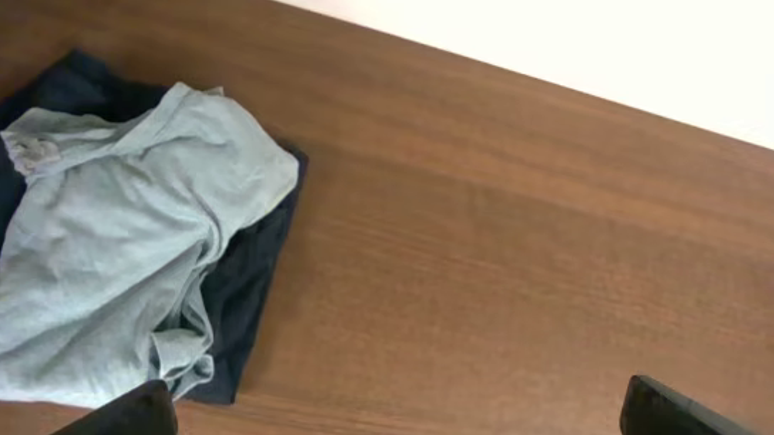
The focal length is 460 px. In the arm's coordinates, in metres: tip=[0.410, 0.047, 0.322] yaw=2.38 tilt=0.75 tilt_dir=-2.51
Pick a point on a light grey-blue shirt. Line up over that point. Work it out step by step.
Light grey-blue shirt: at (101, 253)
Where the gripper would land: (337, 379)
Offset right in the image ≈ -0.171 m
Offset up in the image ≈ 0.083 m
Image right, in the arm's axes = (cos(yaw), sin(yaw)) = (cos(2.38), sin(2.38)) = (-0.724, 0.690)
Image up, in the arm's axes = (-sin(yaw), cos(yaw)) = (-0.690, -0.724)
Move = offset right × image right + offset up × image up = -0.171 × (-0.724, 0.690) + 0.083 × (-0.690, -0.724) = (0.067, -0.178) m
Target = tip + move = (0.410, 0.047) + (0.067, -0.178) = (0.477, -0.131) m
Distance to move = √(0.067² + (-0.178)²) = 0.190 m
Already lined up (within 0.02 m)? 0.190 ≥ 0.02, so no
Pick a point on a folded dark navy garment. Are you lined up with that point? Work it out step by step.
Folded dark navy garment: at (253, 290)
Where the gripper would land: (337, 379)
Offset right in the image ≈ -0.075 m
Offset up in the image ≈ 0.072 m
Image right, in the arm's axes = (cos(yaw), sin(yaw)) = (cos(2.38), sin(2.38)) = (-0.724, 0.690)
Image up, in the arm's axes = (-sin(yaw), cos(yaw)) = (-0.690, -0.724)
Move = offset right × image right + offset up × image up = -0.075 × (-0.724, 0.690) + 0.072 × (-0.690, -0.724) = (0.005, -0.104) m
Target = tip + move = (0.410, 0.047) + (0.005, -0.104) = (0.415, -0.057) m
Distance to move = √(0.005² + (-0.104)²) = 0.104 m
Lined up (within 0.02 m)? 0.104 ≥ 0.02, so no
